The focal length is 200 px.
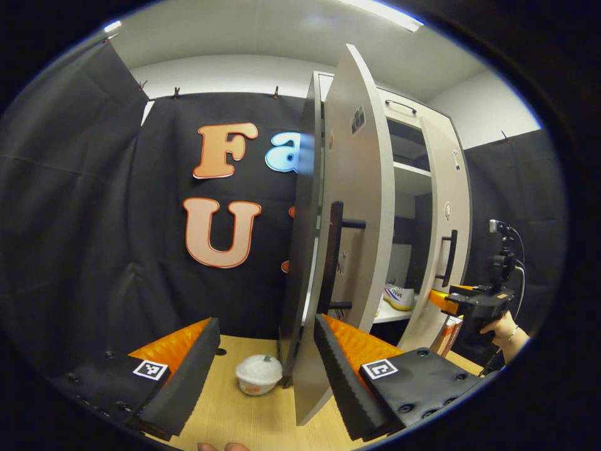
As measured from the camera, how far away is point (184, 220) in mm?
686

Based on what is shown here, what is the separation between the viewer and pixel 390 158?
0.536 feet

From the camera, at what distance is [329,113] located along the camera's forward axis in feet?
1.216

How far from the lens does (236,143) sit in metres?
0.746

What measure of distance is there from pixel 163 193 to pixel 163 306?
548mm

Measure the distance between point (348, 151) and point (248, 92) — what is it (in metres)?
0.931

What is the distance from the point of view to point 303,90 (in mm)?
939

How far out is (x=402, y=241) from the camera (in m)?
0.739

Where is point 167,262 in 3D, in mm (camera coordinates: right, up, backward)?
(-531, -171, -668)

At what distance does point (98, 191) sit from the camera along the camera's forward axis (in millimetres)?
398

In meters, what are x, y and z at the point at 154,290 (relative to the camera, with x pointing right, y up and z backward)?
(-0.571, -0.304, -0.604)

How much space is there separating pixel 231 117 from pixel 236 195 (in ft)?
1.450

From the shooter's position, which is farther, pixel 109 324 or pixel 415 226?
pixel 415 226

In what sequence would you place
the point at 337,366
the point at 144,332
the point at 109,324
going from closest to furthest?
1. the point at 337,366
2. the point at 109,324
3. the point at 144,332

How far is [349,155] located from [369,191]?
0.308 ft

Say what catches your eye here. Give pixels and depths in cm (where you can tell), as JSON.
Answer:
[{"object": "small white bowl", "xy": [258, 374], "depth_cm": 36.4}, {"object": "box", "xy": [448, 335]}, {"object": "wooden table", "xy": [228, 419]}, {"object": "low shelf", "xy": [383, 316], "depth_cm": 44.7}, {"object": "white shoe", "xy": [400, 296], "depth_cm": 50.5}]

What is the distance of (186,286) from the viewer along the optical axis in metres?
0.683

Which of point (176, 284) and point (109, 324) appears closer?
point (109, 324)
